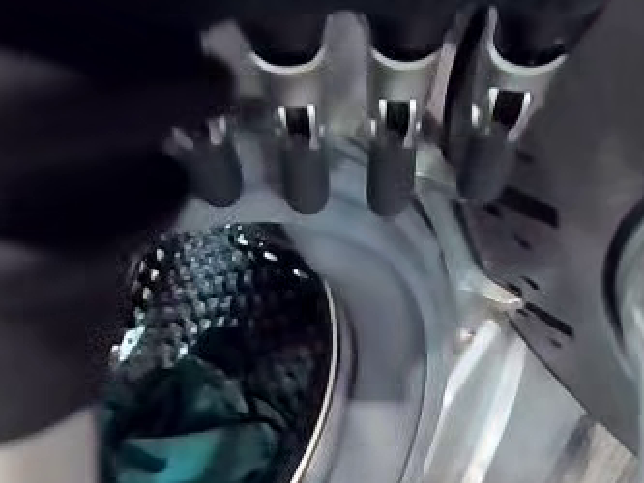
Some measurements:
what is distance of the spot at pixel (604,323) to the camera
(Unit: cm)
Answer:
28.5
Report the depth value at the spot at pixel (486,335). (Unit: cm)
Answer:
38.1
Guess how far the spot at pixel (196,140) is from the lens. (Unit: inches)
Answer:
4.6
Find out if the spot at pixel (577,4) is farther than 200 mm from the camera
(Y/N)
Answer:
N
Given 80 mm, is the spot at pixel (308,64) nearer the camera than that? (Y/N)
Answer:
N
